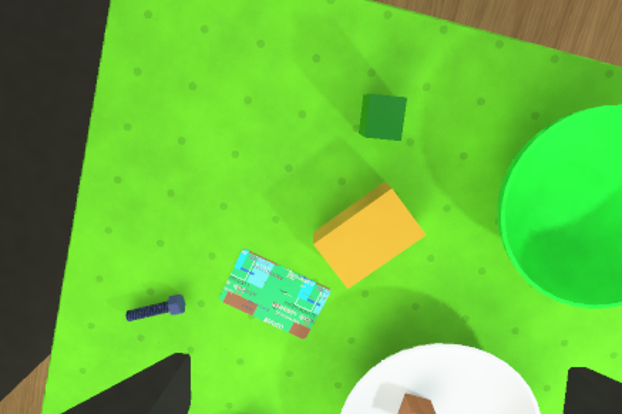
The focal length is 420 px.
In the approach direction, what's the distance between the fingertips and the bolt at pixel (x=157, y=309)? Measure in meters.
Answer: Approx. 0.251 m.
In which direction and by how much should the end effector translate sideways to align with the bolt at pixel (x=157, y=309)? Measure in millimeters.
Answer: 151 mm to the left.
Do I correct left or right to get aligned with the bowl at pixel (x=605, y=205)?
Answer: Right.
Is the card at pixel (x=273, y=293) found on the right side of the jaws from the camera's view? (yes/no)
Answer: No.
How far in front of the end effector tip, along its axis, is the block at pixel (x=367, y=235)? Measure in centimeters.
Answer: Approx. 23.2 cm.
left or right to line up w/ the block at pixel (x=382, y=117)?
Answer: Right.
